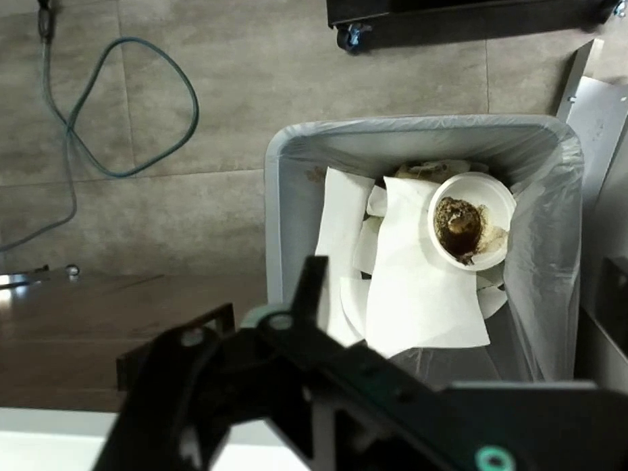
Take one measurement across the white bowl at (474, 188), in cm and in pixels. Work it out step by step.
Actual size ~ 15.3 cm
Edge pixels: (460, 267), (479, 172)
Apparent size = sqrt((479 - 460)**2 + (267 - 172)**2) = 97 px
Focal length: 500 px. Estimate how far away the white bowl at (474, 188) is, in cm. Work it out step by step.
Depth = focal length * actual size / apparent size = 500 * 15.3 / 97 = 78.9 cm
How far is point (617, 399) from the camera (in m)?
0.09
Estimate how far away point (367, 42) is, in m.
1.13
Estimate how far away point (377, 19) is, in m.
1.04
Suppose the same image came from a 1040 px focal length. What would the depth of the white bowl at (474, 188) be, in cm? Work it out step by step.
Depth = focal length * actual size / apparent size = 1040 * 15.3 / 97 = 164.0 cm
